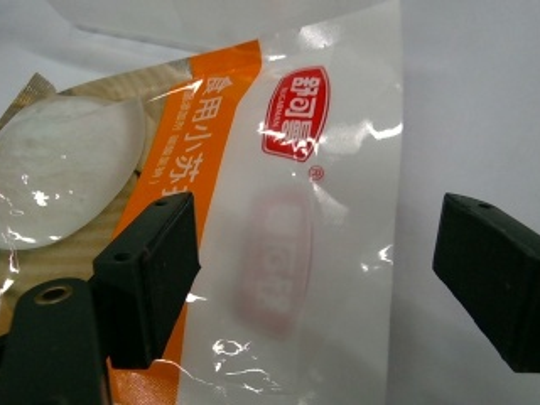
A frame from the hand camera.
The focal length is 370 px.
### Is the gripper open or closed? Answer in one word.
Open

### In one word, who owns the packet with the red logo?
Unknown

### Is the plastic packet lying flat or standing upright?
lying flat

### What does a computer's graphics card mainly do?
It renders images for display

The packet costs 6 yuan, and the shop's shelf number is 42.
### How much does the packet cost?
The packet costs 6 yuan.

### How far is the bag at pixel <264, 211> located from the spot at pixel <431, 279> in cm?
6.3

